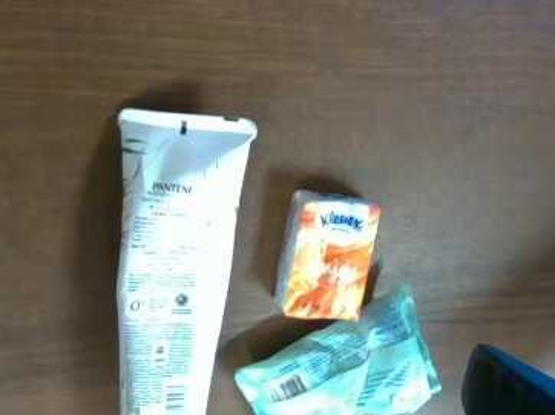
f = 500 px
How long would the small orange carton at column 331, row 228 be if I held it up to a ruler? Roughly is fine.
0.08 m
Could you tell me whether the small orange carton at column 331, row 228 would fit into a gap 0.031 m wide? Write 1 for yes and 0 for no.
0
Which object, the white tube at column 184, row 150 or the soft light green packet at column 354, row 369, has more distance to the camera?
The soft light green packet
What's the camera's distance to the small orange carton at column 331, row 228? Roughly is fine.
0.29 m
